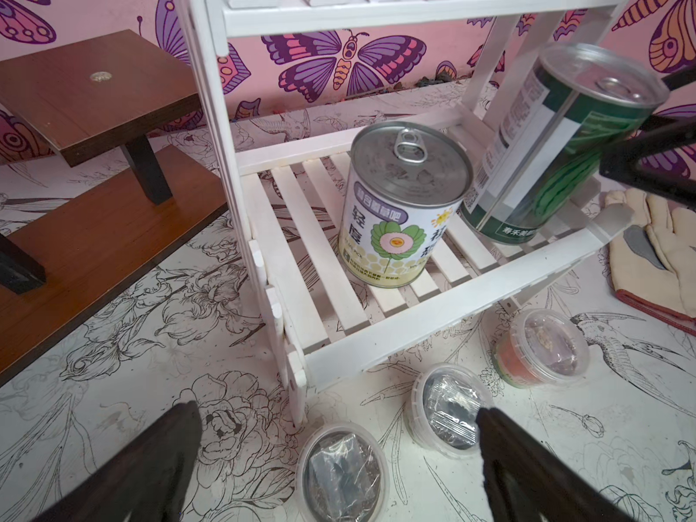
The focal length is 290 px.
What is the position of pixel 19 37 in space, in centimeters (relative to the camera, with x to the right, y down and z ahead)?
(-39.9, -25.5, 33.5)

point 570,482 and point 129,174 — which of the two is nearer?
point 570,482

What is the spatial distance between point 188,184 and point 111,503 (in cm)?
41.6

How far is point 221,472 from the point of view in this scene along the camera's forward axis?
257mm

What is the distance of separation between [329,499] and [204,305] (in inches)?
8.85

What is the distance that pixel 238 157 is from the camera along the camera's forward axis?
0.264m

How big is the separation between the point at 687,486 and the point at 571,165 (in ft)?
1.111

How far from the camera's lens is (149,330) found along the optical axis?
1.018 feet

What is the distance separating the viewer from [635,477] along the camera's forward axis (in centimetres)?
29.8

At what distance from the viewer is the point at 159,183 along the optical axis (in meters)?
0.366

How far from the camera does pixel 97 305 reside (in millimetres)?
309

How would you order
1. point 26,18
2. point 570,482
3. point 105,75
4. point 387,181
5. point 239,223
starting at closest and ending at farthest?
point 570,482, point 387,181, point 239,223, point 105,75, point 26,18

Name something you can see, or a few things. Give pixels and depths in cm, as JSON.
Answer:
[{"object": "sachet-holding tub", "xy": [449, 409], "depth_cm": 25.1}, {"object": "sealed flower-label can", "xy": [399, 204], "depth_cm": 15.7}, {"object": "orange-filled tub", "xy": [540, 345], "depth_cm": 29.0}, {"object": "white shelf", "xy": [387, 325], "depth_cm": 19.4}, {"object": "mat", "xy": [137, 361], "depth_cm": 29.3}]

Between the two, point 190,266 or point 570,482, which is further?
point 190,266

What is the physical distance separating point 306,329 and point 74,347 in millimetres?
272

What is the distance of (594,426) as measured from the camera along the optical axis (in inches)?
12.48

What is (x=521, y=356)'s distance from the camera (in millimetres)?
287

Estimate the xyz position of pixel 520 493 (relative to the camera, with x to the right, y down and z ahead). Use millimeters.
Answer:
(47, 60, 83)
